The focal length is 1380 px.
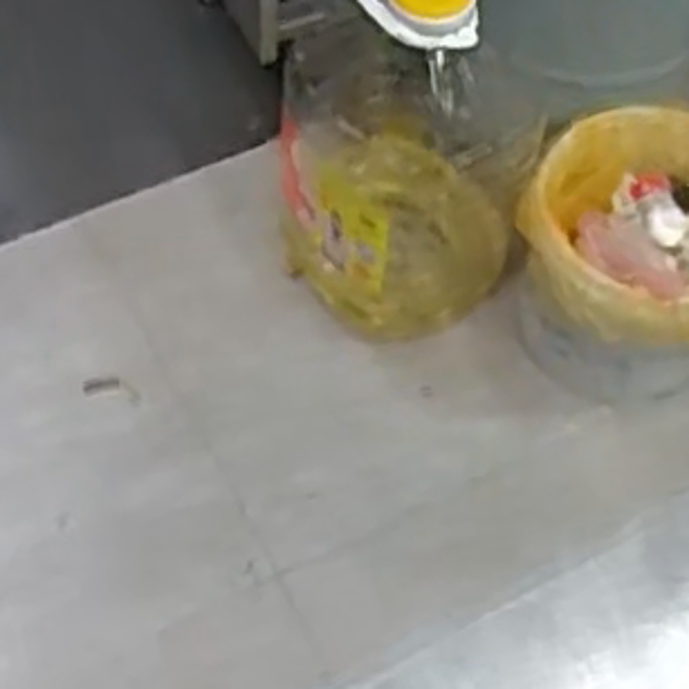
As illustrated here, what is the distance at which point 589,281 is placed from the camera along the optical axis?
147.6 cm

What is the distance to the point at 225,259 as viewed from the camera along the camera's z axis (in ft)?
5.70

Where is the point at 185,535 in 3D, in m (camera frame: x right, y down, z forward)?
(-0.179, 0.213, 1.568)

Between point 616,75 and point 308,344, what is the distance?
0.50 meters

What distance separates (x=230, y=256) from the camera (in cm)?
173.6

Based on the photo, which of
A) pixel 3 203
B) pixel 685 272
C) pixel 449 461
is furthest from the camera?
pixel 3 203

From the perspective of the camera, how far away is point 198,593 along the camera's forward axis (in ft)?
5.09

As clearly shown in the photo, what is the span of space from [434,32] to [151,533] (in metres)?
0.64

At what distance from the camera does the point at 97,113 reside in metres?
1.99

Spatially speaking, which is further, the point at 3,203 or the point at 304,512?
the point at 3,203

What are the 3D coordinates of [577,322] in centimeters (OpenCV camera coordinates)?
(24.7, -2.4, 147.0)

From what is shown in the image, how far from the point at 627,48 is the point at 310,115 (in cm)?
39.4

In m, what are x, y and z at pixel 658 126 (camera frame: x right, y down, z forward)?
(0.371, -0.257, 1.621)

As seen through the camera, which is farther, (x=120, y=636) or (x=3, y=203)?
(x=3, y=203)

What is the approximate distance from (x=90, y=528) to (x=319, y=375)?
1.066 feet

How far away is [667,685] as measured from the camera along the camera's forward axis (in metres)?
0.62

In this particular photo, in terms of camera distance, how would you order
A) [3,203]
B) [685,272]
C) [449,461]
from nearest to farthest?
[685,272] → [449,461] → [3,203]

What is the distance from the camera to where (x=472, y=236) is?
5.667 feet

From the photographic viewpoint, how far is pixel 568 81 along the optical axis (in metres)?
1.57

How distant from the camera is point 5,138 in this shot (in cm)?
198.0

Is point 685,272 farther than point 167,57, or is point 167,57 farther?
point 167,57

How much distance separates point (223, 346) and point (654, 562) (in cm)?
108.6

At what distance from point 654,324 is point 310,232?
0.45 meters
